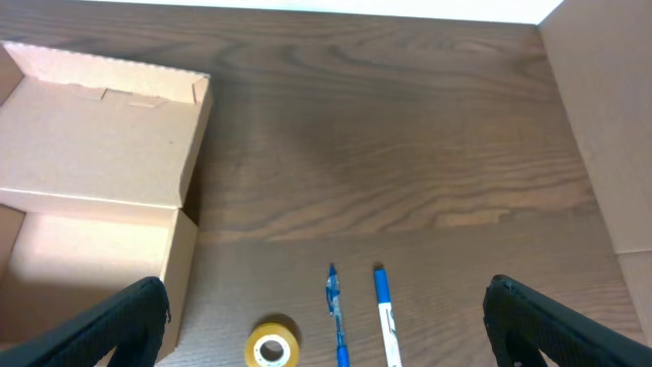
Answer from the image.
Question: To centre the box @ [105, 116], which direction would be counterproductive to pan, left or right?
Answer: right

Question: Splitting the image down the middle and listing items per half, on which half's list, left or right, does the box @ [105, 116] not appear?
Answer: right

